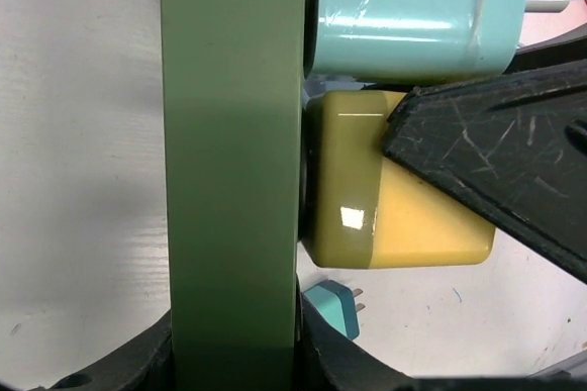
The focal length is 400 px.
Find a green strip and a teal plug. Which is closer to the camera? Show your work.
Green strip: at (233, 43), depth ≈ 7.7 cm
Teal plug: at (331, 297), depth ≈ 26.1 cm
Depths: 7.7 < 26.1
Closer to the camera: green strip
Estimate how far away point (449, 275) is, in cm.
36.8
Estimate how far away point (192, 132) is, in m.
0.080
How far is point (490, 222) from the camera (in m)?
0.086
